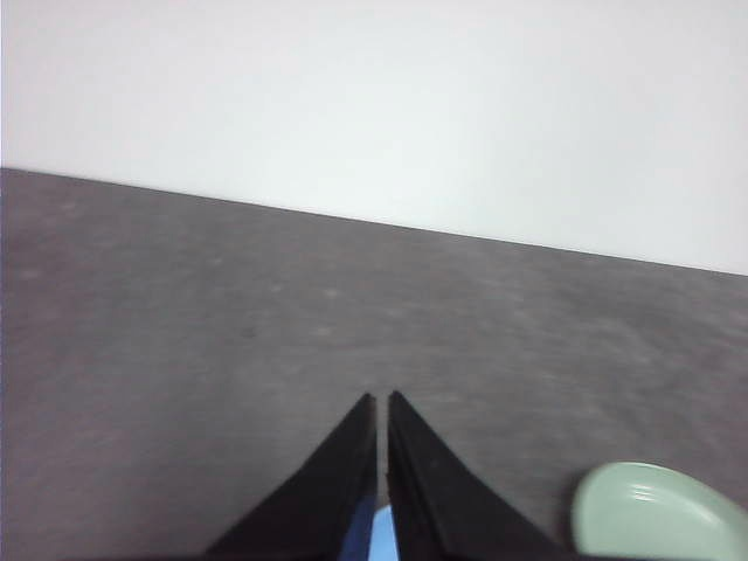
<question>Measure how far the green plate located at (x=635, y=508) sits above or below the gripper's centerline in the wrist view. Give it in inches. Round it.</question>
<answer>down 11 inches</answer>
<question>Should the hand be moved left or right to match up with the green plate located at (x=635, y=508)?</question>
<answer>right</answer>
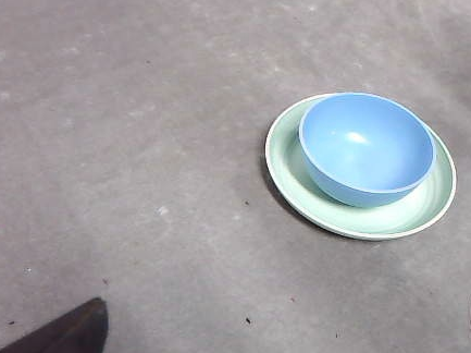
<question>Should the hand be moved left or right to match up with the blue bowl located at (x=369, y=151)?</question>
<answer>right</answer>
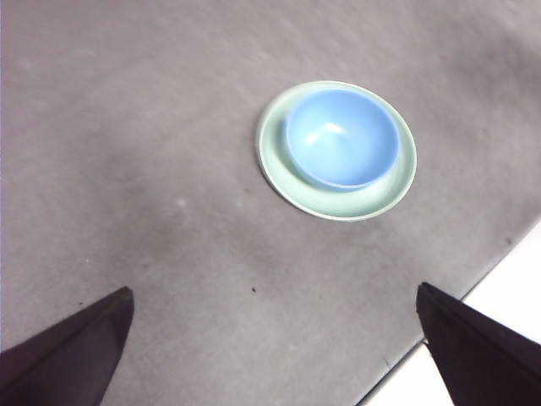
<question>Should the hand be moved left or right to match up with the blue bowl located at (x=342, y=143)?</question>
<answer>right</answer>
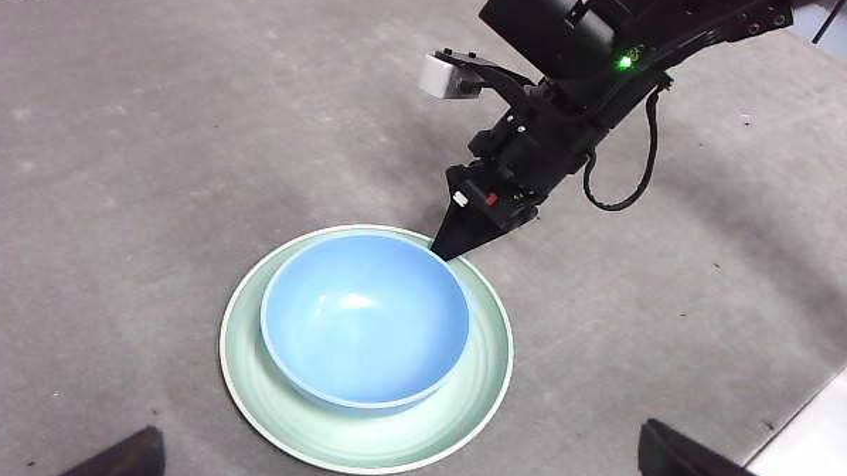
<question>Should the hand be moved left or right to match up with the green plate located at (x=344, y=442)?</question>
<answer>left</answer>
